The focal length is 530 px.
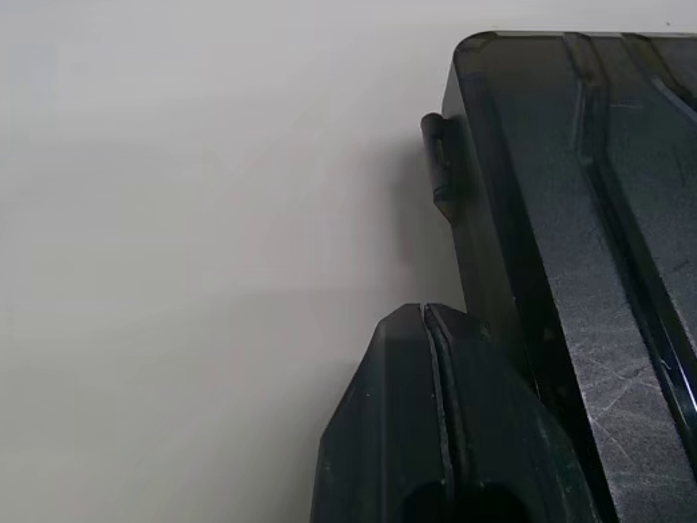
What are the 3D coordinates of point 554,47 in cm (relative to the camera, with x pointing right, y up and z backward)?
(5.0, 5.2, -12.7)

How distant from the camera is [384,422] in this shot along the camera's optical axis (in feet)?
0.196

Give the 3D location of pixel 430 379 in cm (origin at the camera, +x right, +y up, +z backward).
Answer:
(1.0, -1.5, -6.4)

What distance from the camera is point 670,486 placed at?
2.60 inches

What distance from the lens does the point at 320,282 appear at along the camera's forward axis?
118 mm

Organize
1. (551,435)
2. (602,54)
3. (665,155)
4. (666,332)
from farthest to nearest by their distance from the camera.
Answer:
1. (602,54)
2. (665,155)
3. (666,332)
4. (551,435)

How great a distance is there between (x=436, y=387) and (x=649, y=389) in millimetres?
35

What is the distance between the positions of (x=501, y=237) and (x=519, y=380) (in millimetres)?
36

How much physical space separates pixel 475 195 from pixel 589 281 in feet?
0.110

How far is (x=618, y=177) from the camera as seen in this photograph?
98mm

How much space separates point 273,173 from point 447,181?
4.5cm

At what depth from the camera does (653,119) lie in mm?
110

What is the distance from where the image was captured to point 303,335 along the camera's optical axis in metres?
0.110

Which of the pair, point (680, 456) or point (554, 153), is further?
point (554, 153)

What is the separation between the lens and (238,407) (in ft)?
0.330

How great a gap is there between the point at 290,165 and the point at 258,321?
0.152ft

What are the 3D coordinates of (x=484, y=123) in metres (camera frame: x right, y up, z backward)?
(0.029, 0.029, -0.112)

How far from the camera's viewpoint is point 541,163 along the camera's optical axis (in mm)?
102

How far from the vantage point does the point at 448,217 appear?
0.403 ft

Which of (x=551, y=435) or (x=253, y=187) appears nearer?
(x=551, y=435)

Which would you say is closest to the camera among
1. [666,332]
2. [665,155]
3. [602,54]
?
[666,332]

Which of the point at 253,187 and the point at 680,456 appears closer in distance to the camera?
the point at 680,456
